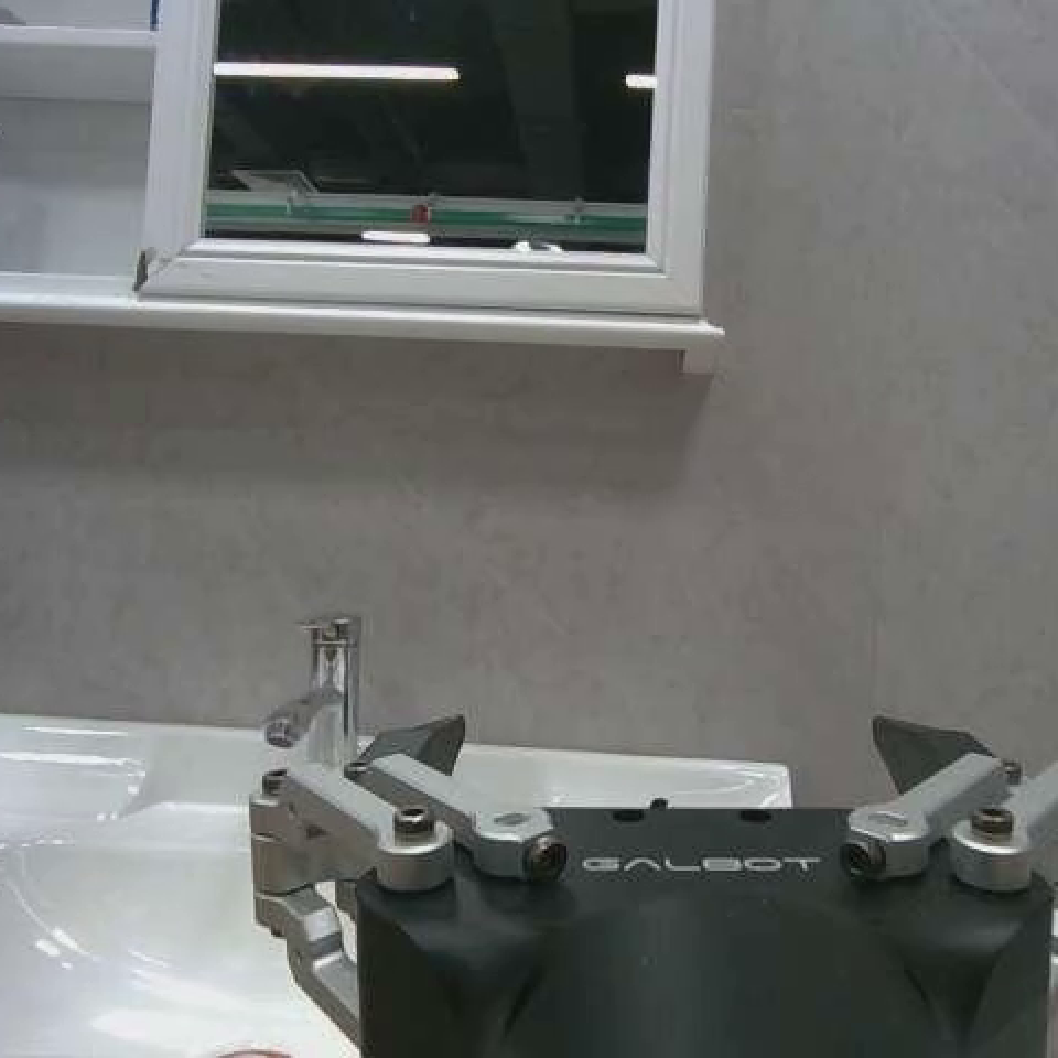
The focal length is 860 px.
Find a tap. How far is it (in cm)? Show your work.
Position in the image: (322, 717)
Endpoints: (306, 748), (358, 617)
Span in pixels = sqrt((358 - 306)**2 + (748 - 617)**2) = 141 px
True span ~ 11.9 cm
Depth = focal length * true span / span in pixels = 860 * 11.9 / 141 = 72.6 cm
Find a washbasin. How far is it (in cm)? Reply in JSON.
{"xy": [98, 935], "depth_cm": 65.7}
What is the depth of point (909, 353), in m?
0.791
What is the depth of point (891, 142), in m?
0.796
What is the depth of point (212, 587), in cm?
80.9
